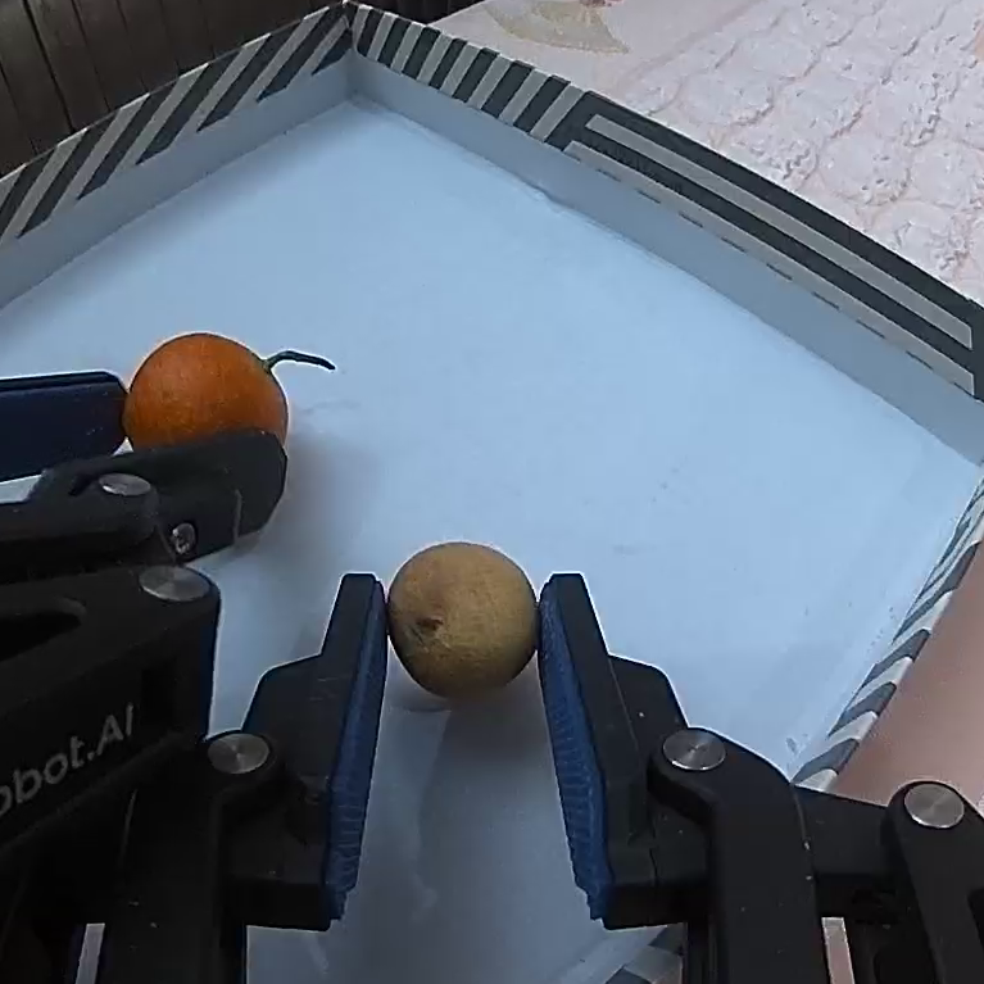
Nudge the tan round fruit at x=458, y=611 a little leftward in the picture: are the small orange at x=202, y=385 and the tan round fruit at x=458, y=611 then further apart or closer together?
closer together
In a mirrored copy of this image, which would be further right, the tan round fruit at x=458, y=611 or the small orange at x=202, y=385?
the small orange
